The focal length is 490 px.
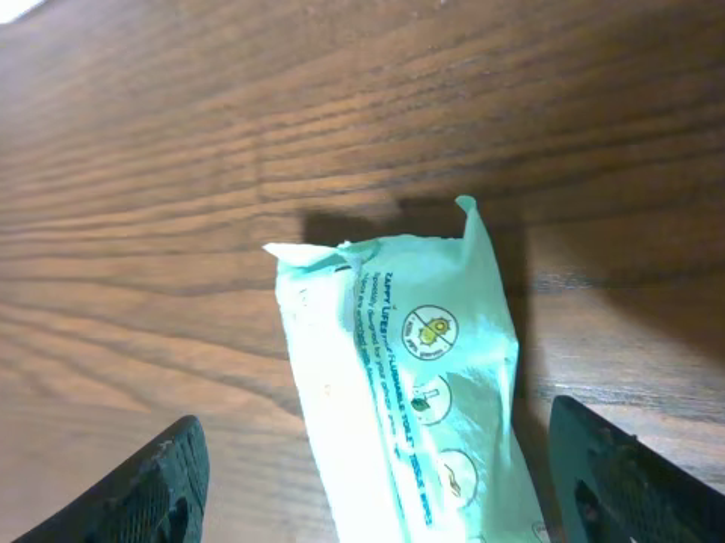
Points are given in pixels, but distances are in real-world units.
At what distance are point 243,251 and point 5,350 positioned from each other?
0.639ft

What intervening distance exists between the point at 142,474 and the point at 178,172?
0.15 m

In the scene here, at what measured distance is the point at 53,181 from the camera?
24.6 cm

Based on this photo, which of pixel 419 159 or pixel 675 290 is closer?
pixel 675 290

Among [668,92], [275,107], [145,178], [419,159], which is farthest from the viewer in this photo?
[145,178]

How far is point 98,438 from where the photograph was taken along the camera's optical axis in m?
0.24

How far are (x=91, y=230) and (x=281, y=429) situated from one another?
137 millimetres

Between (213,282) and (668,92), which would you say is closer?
(668,92)

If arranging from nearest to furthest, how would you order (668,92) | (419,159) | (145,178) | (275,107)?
(668,92) → (419,159) → (275,107) → (145,178)

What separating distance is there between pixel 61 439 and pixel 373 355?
0.22 m

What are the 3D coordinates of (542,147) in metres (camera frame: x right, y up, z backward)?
(0.048, 0.033, -0.130)

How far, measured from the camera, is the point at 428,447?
119 millimetres

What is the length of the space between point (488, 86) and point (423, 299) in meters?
0.06

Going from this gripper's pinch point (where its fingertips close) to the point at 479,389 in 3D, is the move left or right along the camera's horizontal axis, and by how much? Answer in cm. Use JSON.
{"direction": "right", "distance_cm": 2.9}

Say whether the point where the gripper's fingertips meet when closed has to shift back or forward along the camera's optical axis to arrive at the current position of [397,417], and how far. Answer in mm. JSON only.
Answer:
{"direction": "forward", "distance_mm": 25}

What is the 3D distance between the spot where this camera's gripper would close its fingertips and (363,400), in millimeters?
29

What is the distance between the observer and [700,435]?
11.6 centimetres

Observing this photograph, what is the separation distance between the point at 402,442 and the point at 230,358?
3.72 inches

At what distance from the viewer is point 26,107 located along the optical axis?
255 mm

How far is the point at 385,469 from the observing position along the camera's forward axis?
0.12 m

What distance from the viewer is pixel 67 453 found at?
254 mm

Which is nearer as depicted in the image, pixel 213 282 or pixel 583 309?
pixel 583 309

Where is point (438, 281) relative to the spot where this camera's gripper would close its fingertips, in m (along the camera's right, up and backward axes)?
(0.019, 0.032, -0.027)

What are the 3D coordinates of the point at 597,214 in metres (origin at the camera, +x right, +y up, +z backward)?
(0.060, 0.014, -0.125)

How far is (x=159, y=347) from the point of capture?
0.698 feet

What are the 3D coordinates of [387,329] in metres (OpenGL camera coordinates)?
(0.006, -0.014, -0.121)

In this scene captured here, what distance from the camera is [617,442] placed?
0.239 ft
